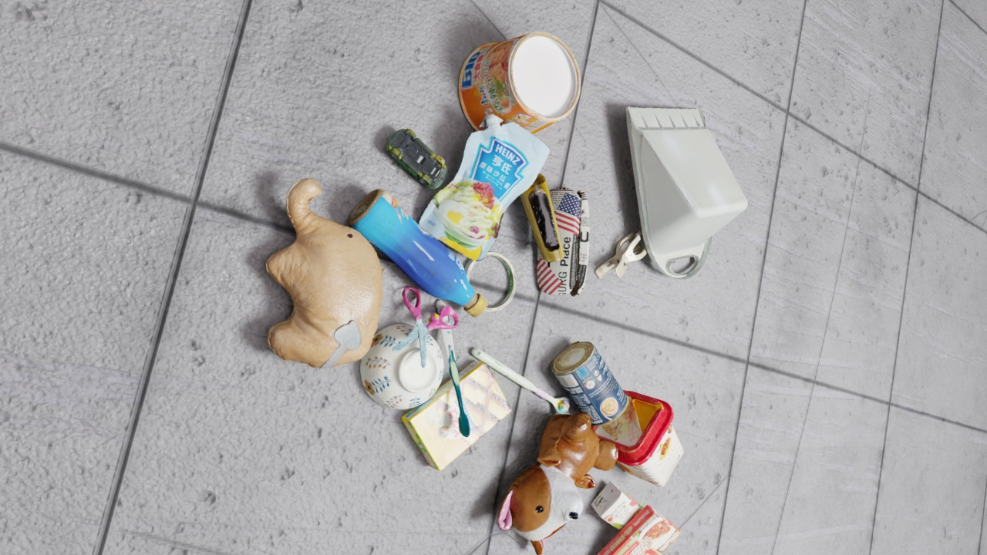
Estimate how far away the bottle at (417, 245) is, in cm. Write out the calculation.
Edge pixels: (359, 201), (483, 310)
True size ~ 21.8 cm
Apparent size = sqrt((483 - 359)**2 + (310 - 201)**2) = 165 px
Focal length ~ 710 px
Distance = focal length * true size / apparent size = 710 * 21.8 / 165 = 93.8 cm
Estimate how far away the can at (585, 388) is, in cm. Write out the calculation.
Edge pixels: (565, 347), (613, 419)
True size ~ 13.1 cm
Apparent size = sqrt((613 - 565)**2 + (419 - 347)**2) = 87 px
Distance = focal length * true size / apparent size = 710 * 13.1 / 87 = 106.9 cm
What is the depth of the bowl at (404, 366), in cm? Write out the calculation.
Edge pixels: (402, 323), (402, 410)
True size ~ 11.3 cm
Apparent size = 410 - 323 = 87 px
Distance = focal length * true size / apparent size = 710 * 11.3 / 87 = 92.2 cm
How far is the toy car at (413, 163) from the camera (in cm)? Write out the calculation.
Edge pixels: (391, 135), (444, 183)
True size ~ 9.5 cm
Apparent size = sqrt((444 - 391)**2 + (183 - 135)**2) = 72 px
Distance = focal length * true size / apparent size = 710 * 9.5 / 72 = 93.7 cm
